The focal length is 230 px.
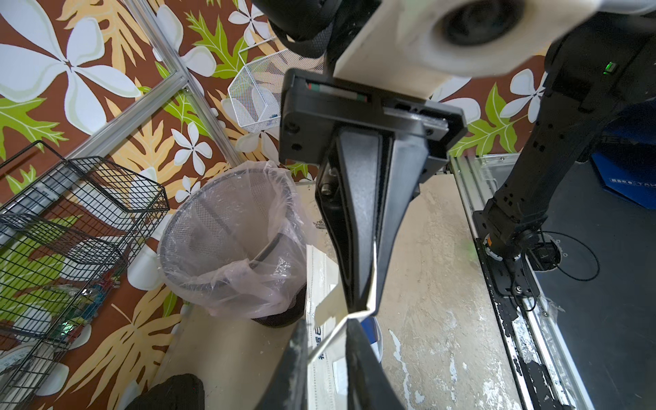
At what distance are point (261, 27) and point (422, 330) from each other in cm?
71.1

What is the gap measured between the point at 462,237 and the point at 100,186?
2.542ft

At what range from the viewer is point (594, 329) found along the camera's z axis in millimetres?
395

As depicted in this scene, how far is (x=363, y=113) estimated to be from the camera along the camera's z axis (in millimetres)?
107

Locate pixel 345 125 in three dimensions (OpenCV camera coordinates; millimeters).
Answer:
(9, -34, 107)

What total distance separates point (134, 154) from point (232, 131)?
30.5 centimetres

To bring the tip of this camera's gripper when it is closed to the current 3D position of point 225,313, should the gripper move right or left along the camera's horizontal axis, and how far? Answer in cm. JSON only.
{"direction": "left", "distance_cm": 16.1}

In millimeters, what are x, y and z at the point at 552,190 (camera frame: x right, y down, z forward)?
(348, -19, 354)

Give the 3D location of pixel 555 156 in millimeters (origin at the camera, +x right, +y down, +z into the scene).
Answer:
(308, -59, 309)

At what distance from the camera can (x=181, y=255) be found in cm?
40.5

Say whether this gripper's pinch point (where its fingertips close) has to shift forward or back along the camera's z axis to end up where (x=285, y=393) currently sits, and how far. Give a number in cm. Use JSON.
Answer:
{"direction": "back", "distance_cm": 3.5}

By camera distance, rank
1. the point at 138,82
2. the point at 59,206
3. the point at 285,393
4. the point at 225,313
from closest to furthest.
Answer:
1. the point at 285,393
2. the point at 225,313
3. the point at 59,206
4. the point at 138,82

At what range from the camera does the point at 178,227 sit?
1.391 ft

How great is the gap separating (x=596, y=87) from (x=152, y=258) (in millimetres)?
815

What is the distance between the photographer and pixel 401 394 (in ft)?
1.32

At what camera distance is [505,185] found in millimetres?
402

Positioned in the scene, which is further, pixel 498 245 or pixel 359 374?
pixel 498 245

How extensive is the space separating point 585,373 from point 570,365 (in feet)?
0.06

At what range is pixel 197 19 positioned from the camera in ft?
1.80

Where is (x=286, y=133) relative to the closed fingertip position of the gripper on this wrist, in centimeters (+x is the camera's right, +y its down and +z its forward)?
(-2.0, -8.3, 1.8)

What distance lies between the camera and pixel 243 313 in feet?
1.22

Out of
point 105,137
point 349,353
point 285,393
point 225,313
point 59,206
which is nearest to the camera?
point 285,393

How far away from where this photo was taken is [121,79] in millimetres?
507

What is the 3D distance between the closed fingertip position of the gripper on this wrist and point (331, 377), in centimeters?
18.6

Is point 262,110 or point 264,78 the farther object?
point 262,110

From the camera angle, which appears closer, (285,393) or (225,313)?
(285,393)

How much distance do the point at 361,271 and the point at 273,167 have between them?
360mm
